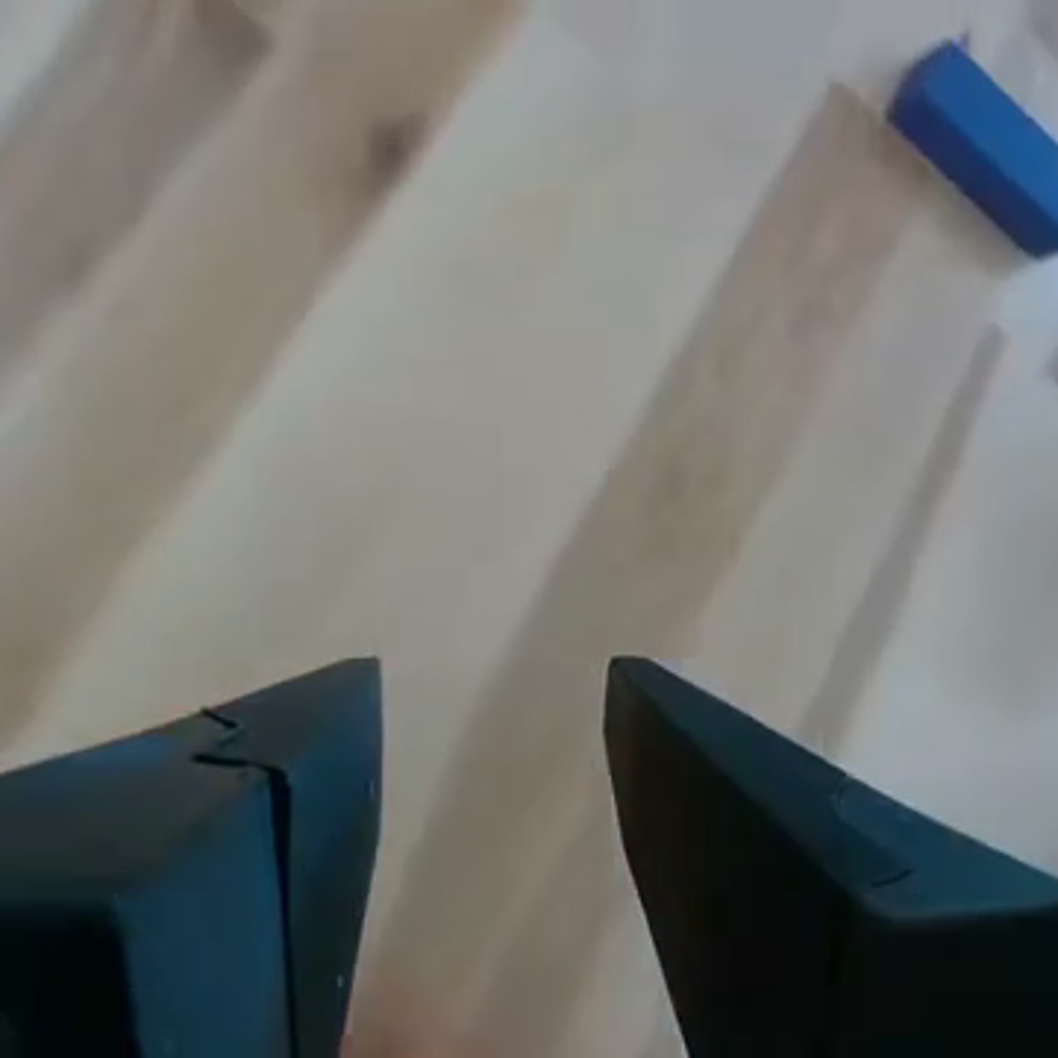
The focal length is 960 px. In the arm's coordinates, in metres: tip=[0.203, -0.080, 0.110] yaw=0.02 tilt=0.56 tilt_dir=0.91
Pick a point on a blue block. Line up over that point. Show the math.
Blue block: at (971, 130)
Going straight down, the gripper lands at: (265, 662)
Offset right in the image ≈ 0.214 m
Offset up in the image ≈ 0.158 m
Image right, in the arm's axes = (cos(yaw), sin(yaw)) = (cos(0.02), sin(0.02)) = (1.000, 0.020)
Image up, in the arm's axes = (-sin(yaw), cos(yaw)) = (-0.020, 1.000)
Move = offset right × image right + offset up × image up = 0.214 × (1.000, 0.020) + 0.158 × (-0.020, 1.000) = (0.211, 0.162) m
New position = tip + move = (0.203, -0.080) + (0.211, 0.162) = (0.414, 0.082) m
Distance to move = √(0.211² + 0.162²) = 0.266 m
Lined up to begin with (within 0.02 m)? 0.266 ≥ 0.02, so no
